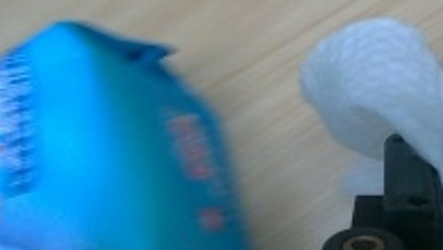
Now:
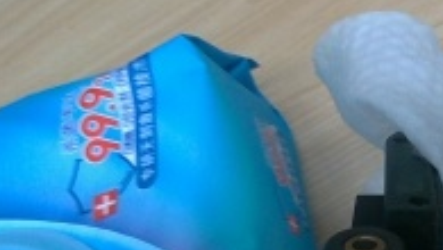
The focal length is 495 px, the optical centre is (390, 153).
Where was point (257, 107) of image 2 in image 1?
[169, 97]
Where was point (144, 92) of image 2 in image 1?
[17, 88]
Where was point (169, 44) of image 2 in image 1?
[49, 33]
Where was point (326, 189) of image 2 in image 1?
[259, 178]
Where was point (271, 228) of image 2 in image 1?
[177, 226]
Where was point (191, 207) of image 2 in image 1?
[75, 211]
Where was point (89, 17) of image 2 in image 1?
[3, 15]
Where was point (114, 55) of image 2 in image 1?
hidden
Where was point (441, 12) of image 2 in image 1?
out of view
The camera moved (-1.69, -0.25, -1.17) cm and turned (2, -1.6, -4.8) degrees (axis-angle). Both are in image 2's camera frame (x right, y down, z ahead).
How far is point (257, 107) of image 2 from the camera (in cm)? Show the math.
In image 1: (169, 97)
Lens distortion: small
Without the rotation = (169, 97) rotated by (-2, 1.6, 4.8) degrees = (191, 98)
Disparity in x = 191 - 257 = -66 px
Pixels from centre = 191 - 390 = -199 px
Depth = (focal length × move right - pixels from centre × move ahead) / disparity = (495 × (-1.69) - (-199) × (-1.17)) / (-66) = (-836.55 - 232.83) / (-66) = -1069.38 / (-66) = 16.2 cm
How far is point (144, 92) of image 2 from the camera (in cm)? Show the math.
In image 1: (17, 88)
Lens distortion: too large to triangulate
Estimated depth ≈ 12.7 cm
